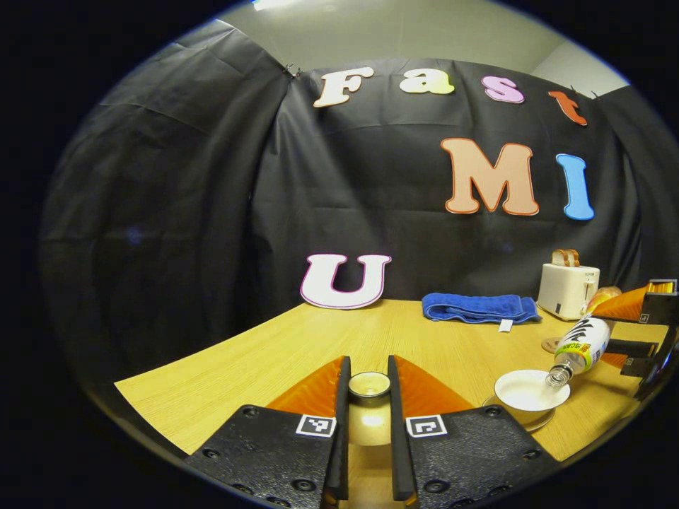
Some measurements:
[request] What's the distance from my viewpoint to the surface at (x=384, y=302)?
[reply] Around 753 mm.
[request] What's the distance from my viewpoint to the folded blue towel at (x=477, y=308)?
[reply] Around 536 mm.
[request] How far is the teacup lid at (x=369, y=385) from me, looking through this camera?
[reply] Around 111 mm.
